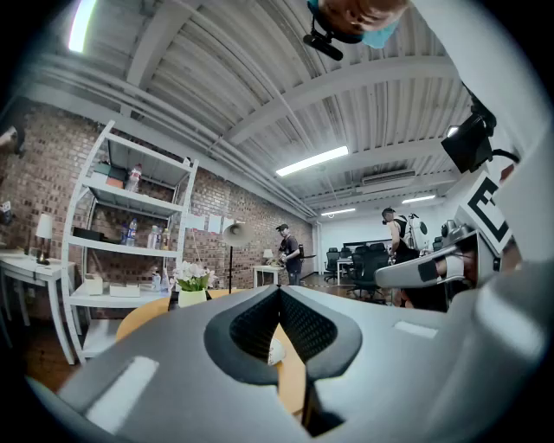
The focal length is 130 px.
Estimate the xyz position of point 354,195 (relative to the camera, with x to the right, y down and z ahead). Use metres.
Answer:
(2.387, -0.805, 3.582)

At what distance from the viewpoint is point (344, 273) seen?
433.8cm

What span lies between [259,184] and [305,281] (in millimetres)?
3379

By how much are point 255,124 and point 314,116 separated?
91.9 cm

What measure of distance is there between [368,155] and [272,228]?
2744 mm

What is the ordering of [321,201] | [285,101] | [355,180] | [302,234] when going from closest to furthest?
[285,101], [355,180], [321,201], [302,234]

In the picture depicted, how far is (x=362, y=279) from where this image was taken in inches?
87.06

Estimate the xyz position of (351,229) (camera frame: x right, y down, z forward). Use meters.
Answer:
(3.005, 0.330, 4.802)

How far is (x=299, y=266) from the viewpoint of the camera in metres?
2.43

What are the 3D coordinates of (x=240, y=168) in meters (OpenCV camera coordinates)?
(-0.658, -0.985, 2.265)

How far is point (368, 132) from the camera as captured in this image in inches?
69.38

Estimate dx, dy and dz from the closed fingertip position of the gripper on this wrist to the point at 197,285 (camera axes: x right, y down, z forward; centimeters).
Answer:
(-34.2, 22.3, 36.8)

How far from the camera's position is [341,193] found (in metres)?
3.66

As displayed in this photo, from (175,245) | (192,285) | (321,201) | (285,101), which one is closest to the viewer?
(192,285)

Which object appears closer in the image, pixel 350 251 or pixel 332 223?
pixel 350 251

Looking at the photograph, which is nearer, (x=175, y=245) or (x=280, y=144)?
(x=175, y=245)

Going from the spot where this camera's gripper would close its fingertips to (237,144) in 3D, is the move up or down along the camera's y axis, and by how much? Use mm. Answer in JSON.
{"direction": "up", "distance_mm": 1276}

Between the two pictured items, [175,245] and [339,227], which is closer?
[175,245]

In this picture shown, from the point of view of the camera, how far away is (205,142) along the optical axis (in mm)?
1594

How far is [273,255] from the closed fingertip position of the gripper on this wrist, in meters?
3.25

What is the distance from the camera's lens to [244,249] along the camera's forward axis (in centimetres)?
245.5

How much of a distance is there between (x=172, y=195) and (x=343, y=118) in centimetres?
274.8

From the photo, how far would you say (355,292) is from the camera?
2.62 meters

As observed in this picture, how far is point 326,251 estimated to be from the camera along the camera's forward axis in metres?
5.24

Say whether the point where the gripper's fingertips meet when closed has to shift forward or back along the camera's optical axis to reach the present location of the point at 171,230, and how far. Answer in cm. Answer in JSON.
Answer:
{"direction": "forward", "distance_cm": 131.2}

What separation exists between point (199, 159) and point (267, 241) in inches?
86.95

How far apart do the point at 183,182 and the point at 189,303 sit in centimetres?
177.1
